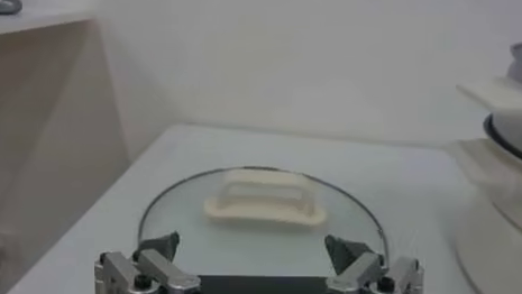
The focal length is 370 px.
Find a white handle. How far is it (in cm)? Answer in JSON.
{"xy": [513, 101], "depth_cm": 26.3}
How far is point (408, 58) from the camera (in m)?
0.621
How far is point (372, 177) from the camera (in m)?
0.554
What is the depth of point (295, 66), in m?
0.660
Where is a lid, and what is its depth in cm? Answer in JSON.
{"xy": [229, 247], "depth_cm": 40.6}
